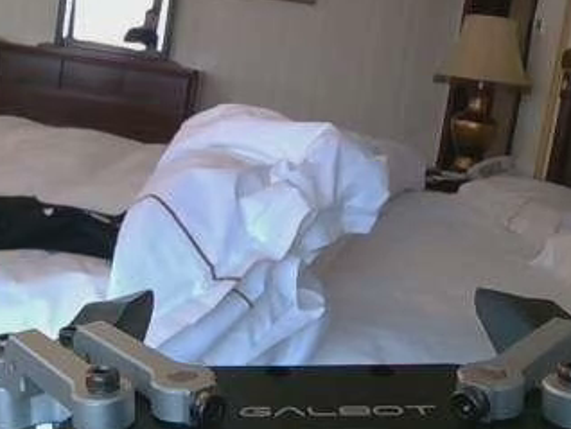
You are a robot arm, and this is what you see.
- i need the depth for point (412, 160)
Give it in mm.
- 2325 mm.
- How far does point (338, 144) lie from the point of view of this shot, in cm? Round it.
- 96 cm.
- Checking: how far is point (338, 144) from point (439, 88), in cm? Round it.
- 362 cm.
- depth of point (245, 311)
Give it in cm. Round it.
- 82 cm.
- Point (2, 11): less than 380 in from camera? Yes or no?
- Yes.
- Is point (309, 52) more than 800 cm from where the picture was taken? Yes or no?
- No.
